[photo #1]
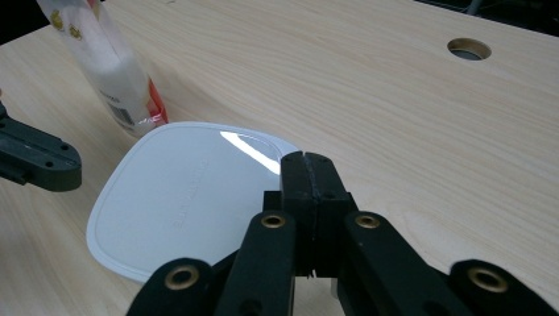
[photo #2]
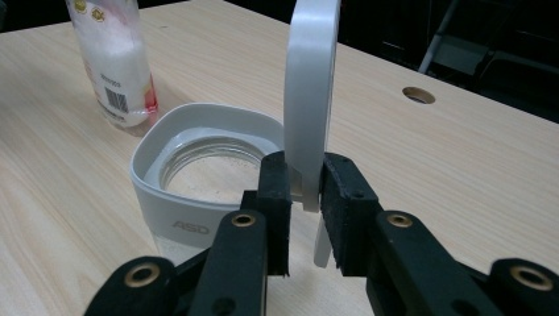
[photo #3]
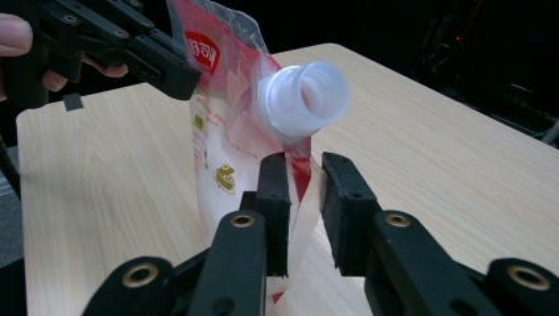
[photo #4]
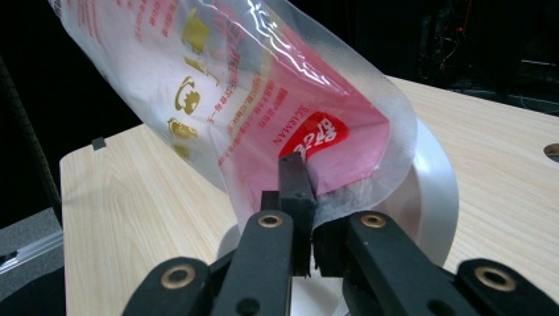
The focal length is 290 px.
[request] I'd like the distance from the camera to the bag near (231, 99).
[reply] Roughly 0.142 m
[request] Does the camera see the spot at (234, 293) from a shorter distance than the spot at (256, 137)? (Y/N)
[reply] Y
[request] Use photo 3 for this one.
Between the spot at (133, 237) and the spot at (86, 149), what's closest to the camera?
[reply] The spot at (133, 237)
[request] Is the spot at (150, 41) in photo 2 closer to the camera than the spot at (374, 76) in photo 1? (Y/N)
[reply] N
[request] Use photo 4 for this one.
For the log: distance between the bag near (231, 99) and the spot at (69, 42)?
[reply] Roughly 1.175 m
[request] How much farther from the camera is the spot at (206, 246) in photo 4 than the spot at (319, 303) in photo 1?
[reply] 0.102 m
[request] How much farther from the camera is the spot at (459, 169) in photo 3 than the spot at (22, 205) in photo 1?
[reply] 0.097 m
